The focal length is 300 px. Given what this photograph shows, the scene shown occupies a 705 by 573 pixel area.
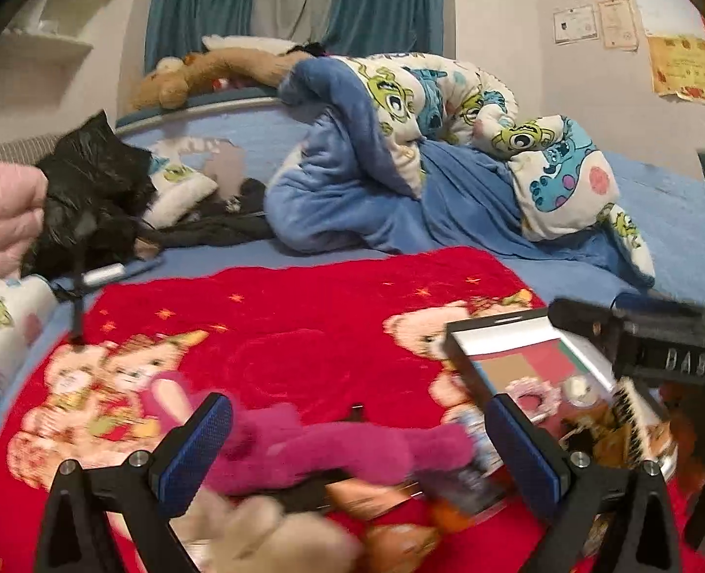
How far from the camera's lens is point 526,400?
272mm

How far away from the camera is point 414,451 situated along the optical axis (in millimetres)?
189

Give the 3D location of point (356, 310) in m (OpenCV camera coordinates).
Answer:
(0.007, 0.038, 0.471)

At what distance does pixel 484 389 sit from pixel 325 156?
63.1 cm

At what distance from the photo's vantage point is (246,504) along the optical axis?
0.485 feet

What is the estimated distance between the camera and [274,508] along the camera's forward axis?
147 mm

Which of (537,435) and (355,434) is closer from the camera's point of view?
(537,435)

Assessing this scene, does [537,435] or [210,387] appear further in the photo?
[210,387]

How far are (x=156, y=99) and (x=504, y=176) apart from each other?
4.302ft

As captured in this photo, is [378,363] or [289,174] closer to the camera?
[378,363]

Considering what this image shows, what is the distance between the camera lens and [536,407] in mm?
259

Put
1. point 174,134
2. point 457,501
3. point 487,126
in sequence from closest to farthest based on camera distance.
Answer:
point 457,501, point 487,126, point 174,134

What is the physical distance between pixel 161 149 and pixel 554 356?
1.421 meters

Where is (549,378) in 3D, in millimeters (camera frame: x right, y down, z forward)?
(245, 110, 300)

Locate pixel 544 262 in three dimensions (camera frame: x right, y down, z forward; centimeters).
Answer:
(52.2, -7.4, 69.7)

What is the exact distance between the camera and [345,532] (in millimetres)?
144

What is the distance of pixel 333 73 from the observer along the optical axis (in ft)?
1.927

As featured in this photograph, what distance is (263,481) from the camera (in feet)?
0.515

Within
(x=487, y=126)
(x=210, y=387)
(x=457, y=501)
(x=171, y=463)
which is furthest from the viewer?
(x=487, y=126)

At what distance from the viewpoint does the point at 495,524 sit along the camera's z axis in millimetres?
162

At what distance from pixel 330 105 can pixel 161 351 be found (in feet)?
2.120

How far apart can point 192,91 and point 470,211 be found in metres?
1.133

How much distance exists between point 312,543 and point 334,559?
17mm
